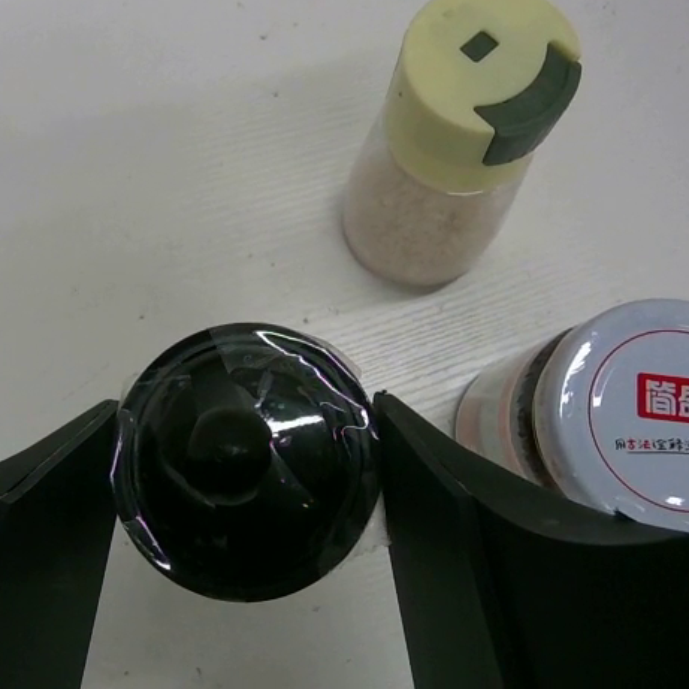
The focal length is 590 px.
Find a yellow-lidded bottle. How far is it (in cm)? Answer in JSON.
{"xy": [486, 75], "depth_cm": 15.2}
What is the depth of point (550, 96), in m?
0.151
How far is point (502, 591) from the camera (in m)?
0.065
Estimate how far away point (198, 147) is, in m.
0.269
